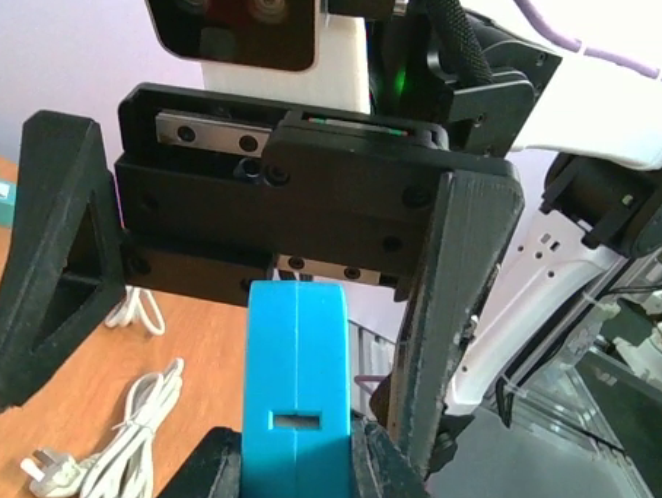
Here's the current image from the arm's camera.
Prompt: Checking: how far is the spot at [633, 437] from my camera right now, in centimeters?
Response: 133.1

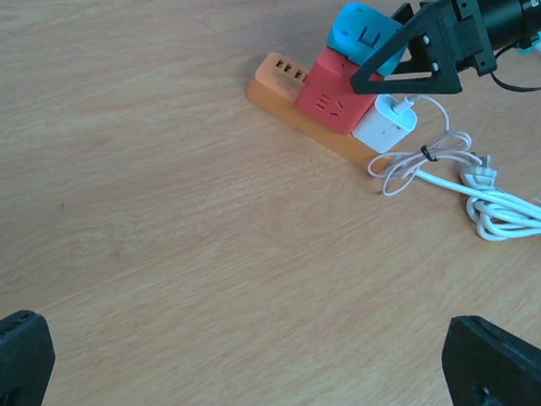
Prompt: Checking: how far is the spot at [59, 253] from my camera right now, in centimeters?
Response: 30.3

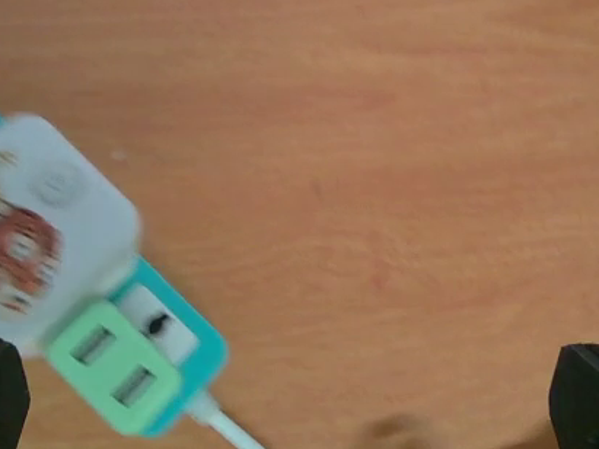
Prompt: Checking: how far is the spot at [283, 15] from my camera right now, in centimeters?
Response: 31.3

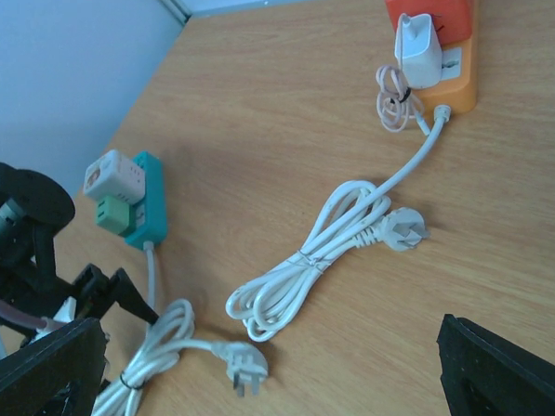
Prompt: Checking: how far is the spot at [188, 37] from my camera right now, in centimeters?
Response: 72.5

